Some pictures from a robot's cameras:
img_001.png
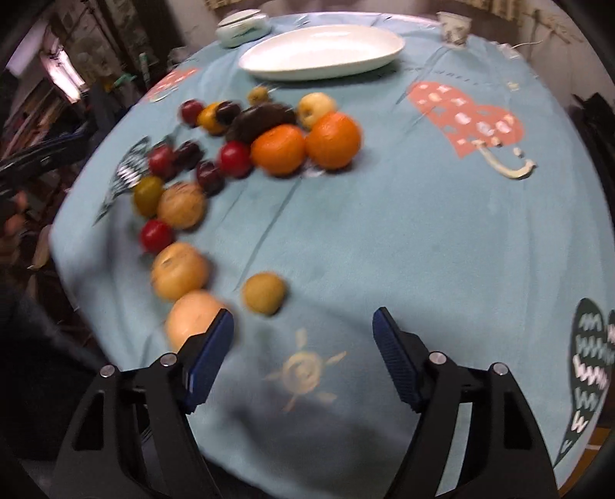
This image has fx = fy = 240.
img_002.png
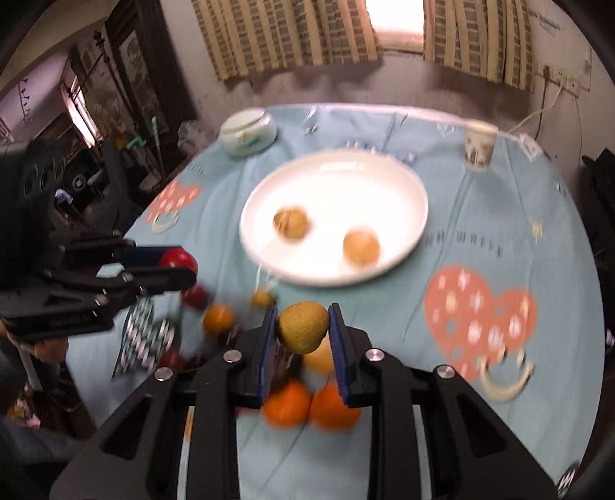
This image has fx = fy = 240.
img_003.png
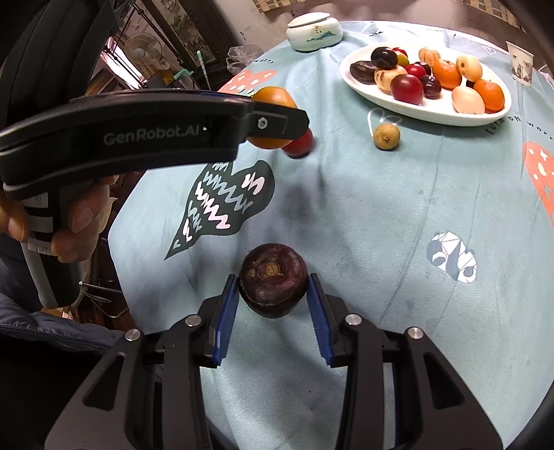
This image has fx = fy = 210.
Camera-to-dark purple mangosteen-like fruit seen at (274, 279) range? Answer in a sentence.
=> From the viewpoint of this photo, the dark purple mangosteen-like fruit seen at (274, 279) is 11.0 cm away.
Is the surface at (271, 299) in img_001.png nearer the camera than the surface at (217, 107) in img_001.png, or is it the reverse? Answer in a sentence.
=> When the surface at (271, 299) in img_001.png and the surface at (217, 107) in img_001.png are compared by distance to the camera, the closer is the surface at (271, 299) in img_001.png.
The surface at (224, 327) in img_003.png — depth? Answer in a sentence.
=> Relative to the camera, the surface at (224, 327) in img_003.png sits at a depth of 7.9 cm.
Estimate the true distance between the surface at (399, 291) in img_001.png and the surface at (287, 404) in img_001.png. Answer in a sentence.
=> The distance separating the surface at (399, 291) in img_001.png and the surface at (287, 404) in img_001.png is roughly 10.5 cm.
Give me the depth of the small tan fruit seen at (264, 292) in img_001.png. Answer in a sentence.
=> The small tan fruit seen at (264, 292) in img_001.png lies at roughly 14.1 cm from the camera.
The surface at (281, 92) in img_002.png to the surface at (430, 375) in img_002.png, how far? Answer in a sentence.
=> The segment joining the surface at (281, 92) in img_002.png and the surface at (430, 375) in img_002.png has a length of 133.2 cm.
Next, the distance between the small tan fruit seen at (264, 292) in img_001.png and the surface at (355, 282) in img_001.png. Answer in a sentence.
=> As the crow flies, the small tan fruit seen at (264, 292) in img_001.png to the surface at (355, 282) in img_001.png is 6.0 cm.
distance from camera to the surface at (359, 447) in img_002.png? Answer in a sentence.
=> The camera is separated from the surface at (359, 447) in img_002.png by 15.6 cm.
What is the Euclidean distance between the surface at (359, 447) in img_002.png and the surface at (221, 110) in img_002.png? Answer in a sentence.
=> The surface at (221, 110) in img_002.png lies at a distance from the surface at (359, 447) in img_002.png of about 167.1 cm.
